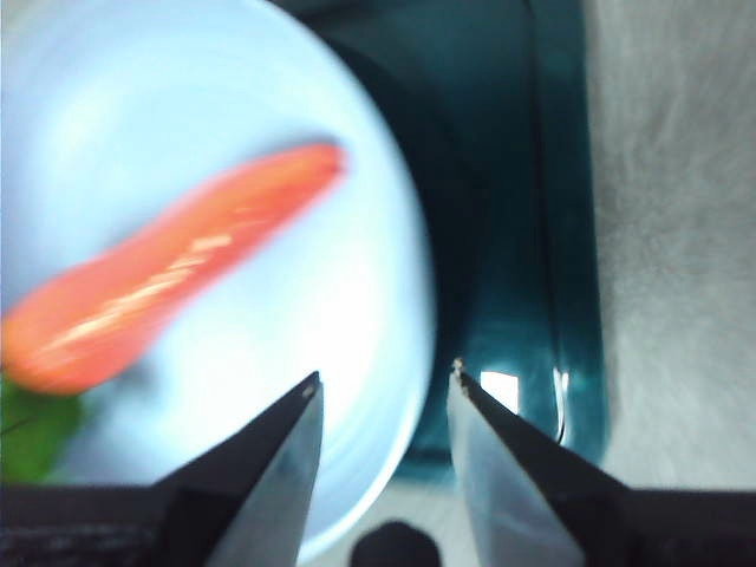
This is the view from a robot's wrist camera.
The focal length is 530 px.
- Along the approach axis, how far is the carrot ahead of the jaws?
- approximately 6.5 centimetres
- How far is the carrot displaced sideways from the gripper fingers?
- left by 7.7 centimetres
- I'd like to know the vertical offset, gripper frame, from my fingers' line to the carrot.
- up by 0.2 centimetres
